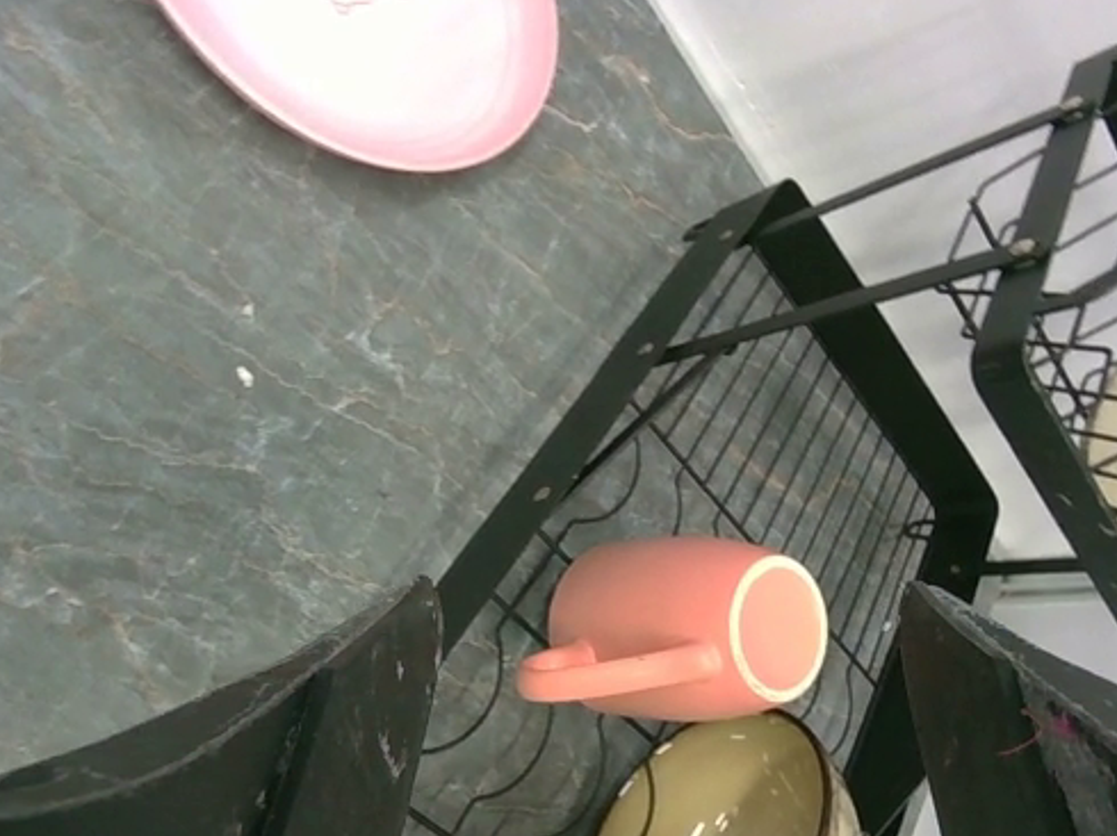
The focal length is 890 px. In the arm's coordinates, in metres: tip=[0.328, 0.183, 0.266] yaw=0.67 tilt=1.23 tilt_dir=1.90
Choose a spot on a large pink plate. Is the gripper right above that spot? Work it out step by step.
Large pink plate: pixel (397, 46)
Where the gripper would land: (214, 653)
Offset right in the image ≈ 0.045 m
Offset up in the image ≈ 0.278 m
Image right, in the arm's axes = (cos(yaw), sin(yaw)) = (cos(0.67), sin(0.67)) = (0.784, 0.621)
Image up, in the arm's axes = (-sin(yaw), cos(yaw)) = (-0.621, 0.784)
Move = offset right * image right + offset up * image up = 0.045 * (0.784, 0.621) + 0.278 * (-0.621, 0.784) = (-0.137, 0.246) m
Target = tip + move = (0.328, 0.183) + (-0.137, 0.246) = (0.191, 0.429) m
Length of the move = sqrt((-0.137)^2 + 0.246^2) = 0.282 m
Lined up (within 0.02 m)? 0.282 >= 0.02, so no
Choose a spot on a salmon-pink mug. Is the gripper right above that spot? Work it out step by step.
Salmon-pink mug: pixel (680, 627)
Where the gripper would land: (214, 653)
Offset right in the image ≈ 0.138 m
Offset up in the image ≈ 0.010 m
Image right, in the arm's axes = (cos(yaw), sin(yaw)) = (cos(0.67), sin(0.67)) = (0.784, 0.621)
Image up, in the arm's axes = (-sin(yaw), cos(yaw)) = (-0.621, 0.784)
Move = offset right * image right + offset up * image up = 0.138 * (0.784, 0.621) + 0.010 * (-0.621, 0.784) = (0.102, 0.094) m
Target = tip + move = (0.328, 0.183) + (0.102, 0.094) = (0.430, 0.277) m
Length of the move = sqrt(0.102^2 + 0.094^2) = 0.139 m
Lined up (within 0.02 m)? 0.139 >= 0.02, so no
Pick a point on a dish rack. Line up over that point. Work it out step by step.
Dish rack: pixel (762, 411)
Where the gripper would land: (214, 653)
Offset right in the image ≈ 0.300 m
Offset up in the image ≈ 0.154 m
Image right, in the arm's axes = (cos(yaw), sin(yaw)) = (cos(0.67), sin(0.67)) = (0.784, 0.621)
Image up, in the arm's axes = (-sin(yaw), cos(yaw)) = (-0.621, 0.784)
Move = offset right * image right + offset up * image up = 0.300 * (0.784, 0.621) + 0.154 * (-0.621, 0.784) = (0.140, 0.307) m
Target = tip + move = (0.328, 0.183) + (0.140, 0.307) = (0.468, 0.490) m
Length of the move = sqrt(0.140^2 + 0.307^2) = 0.337 m
Already lined up (within 0.02 m)? 0.337 >= 0.02, so no
